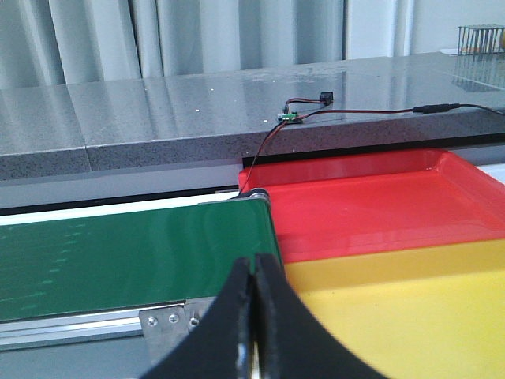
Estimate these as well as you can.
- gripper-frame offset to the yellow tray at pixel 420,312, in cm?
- 14.6 centimetres right, 16.0 centimetres down, 18.8 centimetres forward
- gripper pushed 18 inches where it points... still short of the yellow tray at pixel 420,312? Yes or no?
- no
